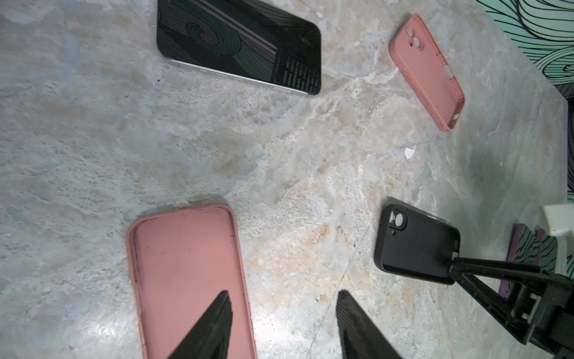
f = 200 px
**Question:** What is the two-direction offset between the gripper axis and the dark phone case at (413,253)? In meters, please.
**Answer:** Right: 0.170 m, down: 0.101 m.

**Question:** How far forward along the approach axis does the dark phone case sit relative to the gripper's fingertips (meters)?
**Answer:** Approx. 0.130 m.

